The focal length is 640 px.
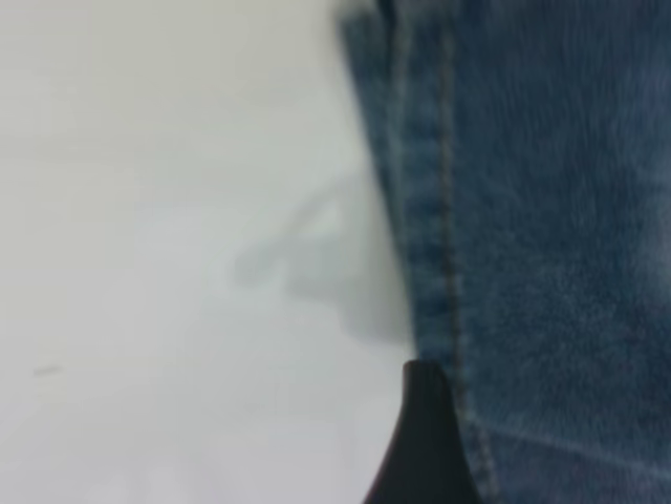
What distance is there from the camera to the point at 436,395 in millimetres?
110

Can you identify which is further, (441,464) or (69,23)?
(69,23)

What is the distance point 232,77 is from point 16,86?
0.229ft

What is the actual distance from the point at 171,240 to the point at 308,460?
0.271 feet

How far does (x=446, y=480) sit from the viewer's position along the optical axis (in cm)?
8.6

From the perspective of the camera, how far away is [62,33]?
20.3cm

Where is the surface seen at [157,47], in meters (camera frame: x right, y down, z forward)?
(-0.057, -0.065, 0.200)

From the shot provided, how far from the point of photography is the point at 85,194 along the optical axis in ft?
0.68

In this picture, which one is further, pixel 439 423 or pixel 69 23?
pixel 69 23

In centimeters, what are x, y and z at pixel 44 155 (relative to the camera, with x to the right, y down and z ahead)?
(-9.5, -3.3, 20.8)

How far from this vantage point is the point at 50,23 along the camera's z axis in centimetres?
20.3

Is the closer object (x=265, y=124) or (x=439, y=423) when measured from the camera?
(x=439, y=423)

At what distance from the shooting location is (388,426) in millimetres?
203

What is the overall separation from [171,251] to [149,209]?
0.01 metres

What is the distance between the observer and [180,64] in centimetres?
20.0

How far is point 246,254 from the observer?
0.20 meters

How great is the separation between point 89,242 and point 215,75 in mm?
67

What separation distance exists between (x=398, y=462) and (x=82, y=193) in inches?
6.16

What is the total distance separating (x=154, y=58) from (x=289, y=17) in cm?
4.4

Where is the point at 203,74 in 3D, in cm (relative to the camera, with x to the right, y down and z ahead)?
(-4.2, -5.7, 19.9)

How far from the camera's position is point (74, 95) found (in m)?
0.20
